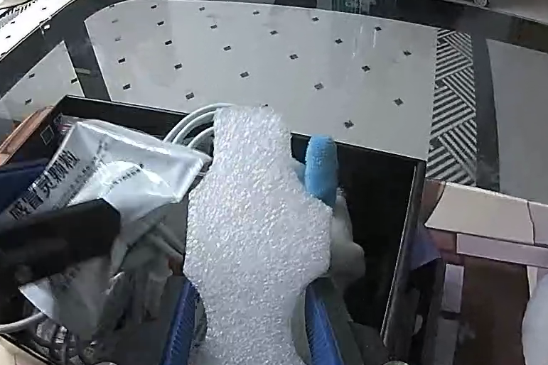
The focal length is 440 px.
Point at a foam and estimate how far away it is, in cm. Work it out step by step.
Pixel: (257, 238)
Opposite edges: (184, 269), (315, 278)
Size in the image = √((315 − 184)² + (278 − 269)²) = 131 px
Real size ≈ 3.5 cm
Depth = focal length × real size / size in the image = 440 × 3.5 / 131 = 11.8 cm
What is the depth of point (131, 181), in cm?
14.4
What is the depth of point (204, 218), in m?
0.121
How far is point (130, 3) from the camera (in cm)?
52.5
